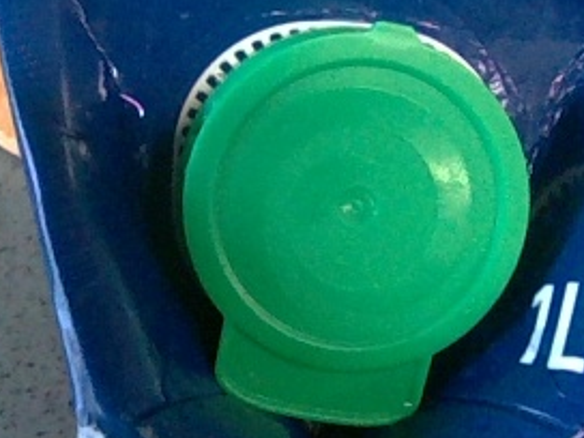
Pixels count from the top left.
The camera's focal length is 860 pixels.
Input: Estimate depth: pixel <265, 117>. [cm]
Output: 7.0 cm
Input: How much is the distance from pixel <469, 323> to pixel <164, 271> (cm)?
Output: 2.6 cm
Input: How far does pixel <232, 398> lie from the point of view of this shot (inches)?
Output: 3.0 in
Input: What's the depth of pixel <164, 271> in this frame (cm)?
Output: 7.4 cm
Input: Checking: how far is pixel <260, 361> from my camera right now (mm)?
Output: 74 mm
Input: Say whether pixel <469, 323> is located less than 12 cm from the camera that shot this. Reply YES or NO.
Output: YES
